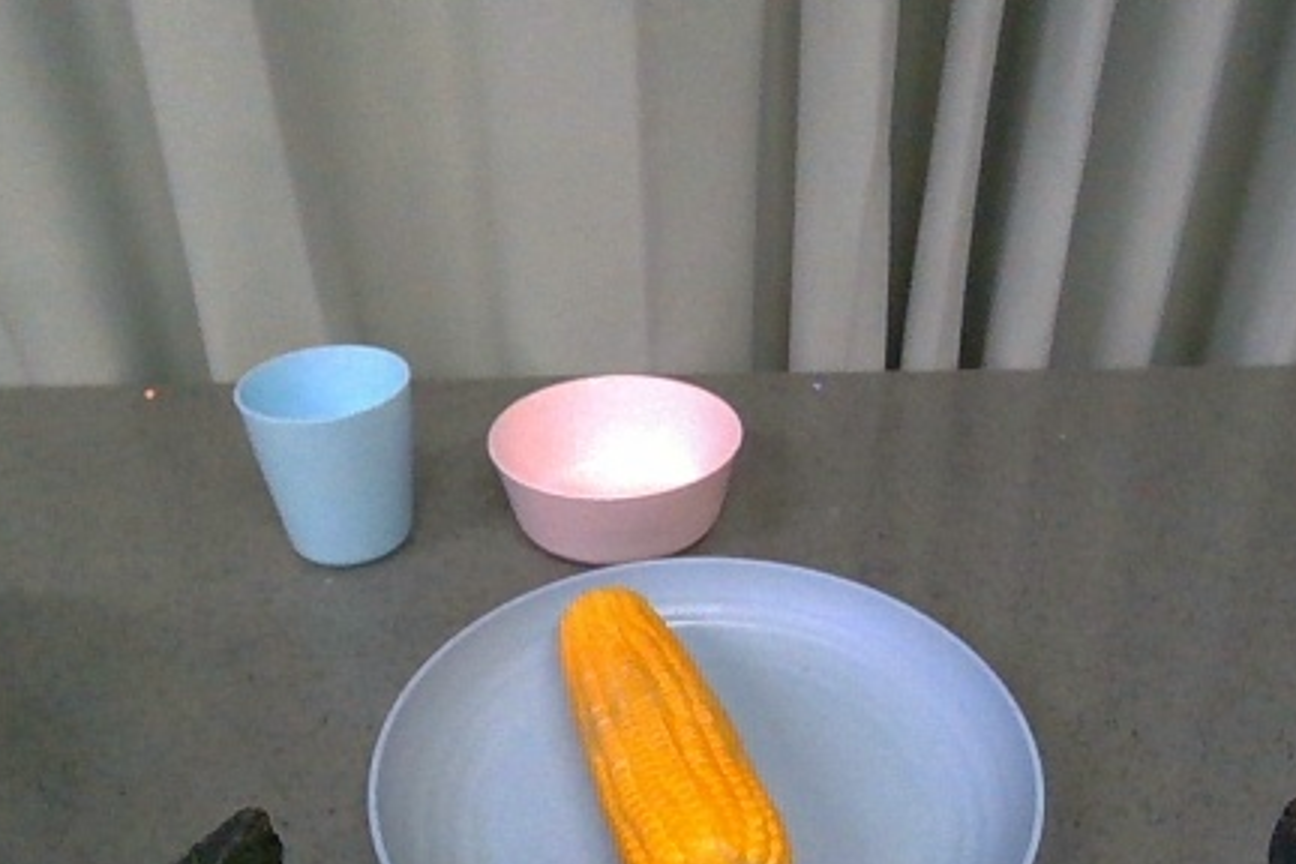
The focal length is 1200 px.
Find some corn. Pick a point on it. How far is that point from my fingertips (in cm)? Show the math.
Where the fingertips would meet: pixel (766, 837), depth ≈ 10.0 cm
Corn: pixel (694, 823), depth ≈ 35.1 cm
Ahead = object depth - fingertip depth = 35.1 - 10.0 = 25.1 cm
Right of the fingertips ≈ -0.2 cm
Down from the fingertips ≈ 5.2 cm
Total distance = √(ahead² + right² + down²) = √(25.1² + (-0.2)² + 5.2²) = 25.6 cm
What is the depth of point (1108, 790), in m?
0.43
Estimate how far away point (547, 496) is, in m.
0.53
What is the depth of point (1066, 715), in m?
0.46
